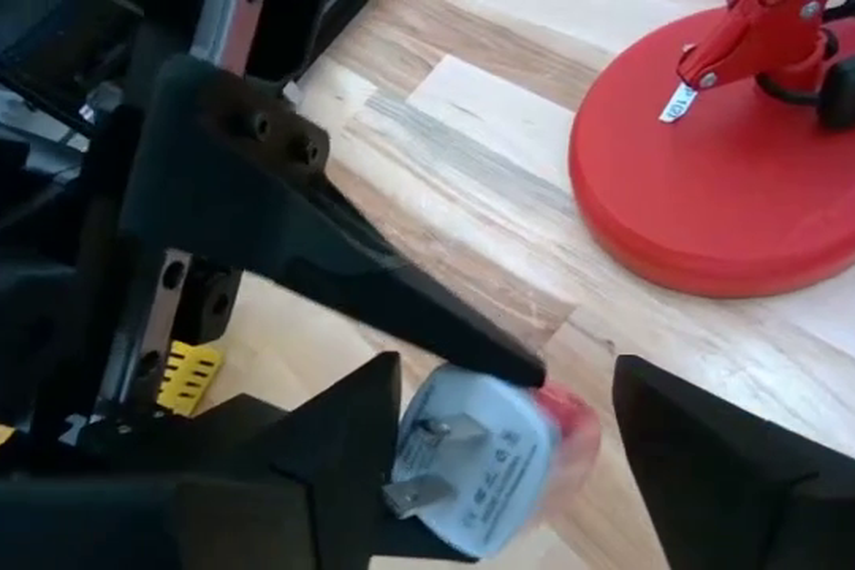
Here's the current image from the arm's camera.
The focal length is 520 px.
I need the width of the small red-and-white plug adapter seen at <485, 453>. Answer: approximately 3.4 cm
